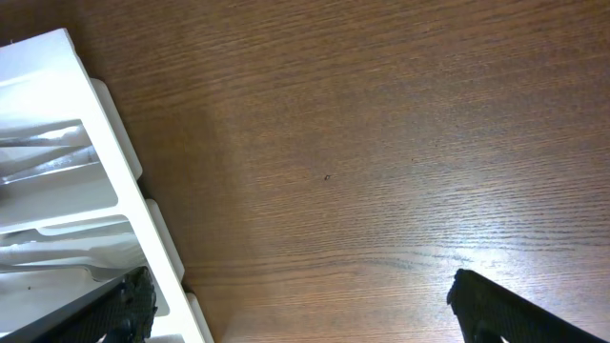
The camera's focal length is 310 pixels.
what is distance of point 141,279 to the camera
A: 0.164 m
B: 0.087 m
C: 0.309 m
B
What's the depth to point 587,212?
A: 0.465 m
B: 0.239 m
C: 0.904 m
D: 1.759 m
B
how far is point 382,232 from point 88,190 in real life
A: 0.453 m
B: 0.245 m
B
